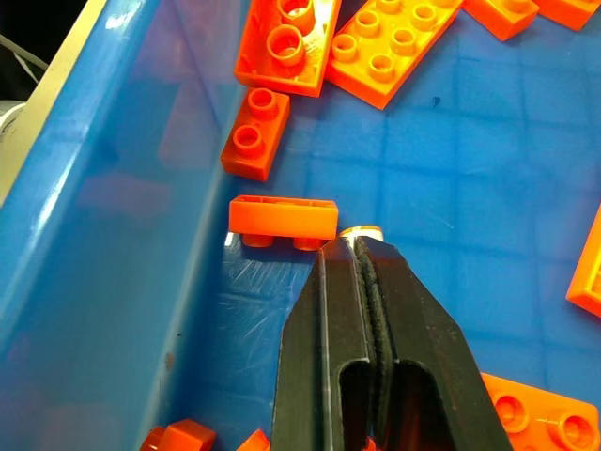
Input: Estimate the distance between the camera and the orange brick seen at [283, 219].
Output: roughly 4.7 in
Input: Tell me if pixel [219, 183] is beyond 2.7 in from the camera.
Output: yes
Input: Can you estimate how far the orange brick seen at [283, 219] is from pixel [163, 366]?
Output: roughly 2.3 in
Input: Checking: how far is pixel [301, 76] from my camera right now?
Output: roughly 5.5 in
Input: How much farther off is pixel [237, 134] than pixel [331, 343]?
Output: roughly 2.7 in
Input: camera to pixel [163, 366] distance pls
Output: roughly 4.4 in
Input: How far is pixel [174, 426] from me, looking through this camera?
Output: roughly 4.0 in
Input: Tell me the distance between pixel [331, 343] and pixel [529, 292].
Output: roughly 3.7 in
